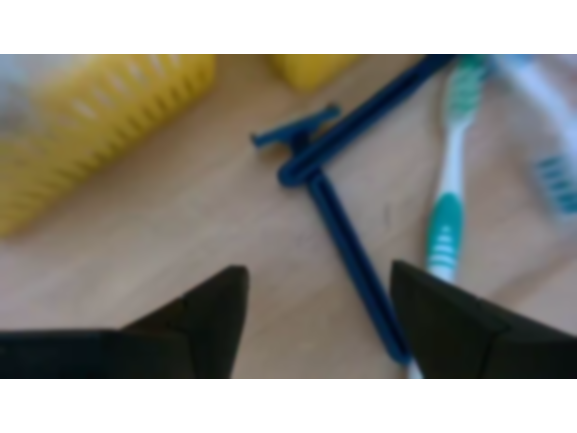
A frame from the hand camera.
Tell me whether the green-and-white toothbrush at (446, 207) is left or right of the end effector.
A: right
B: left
A: right
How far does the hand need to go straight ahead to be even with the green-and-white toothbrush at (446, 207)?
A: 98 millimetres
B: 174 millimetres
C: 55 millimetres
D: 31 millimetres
D: 31 millimetres
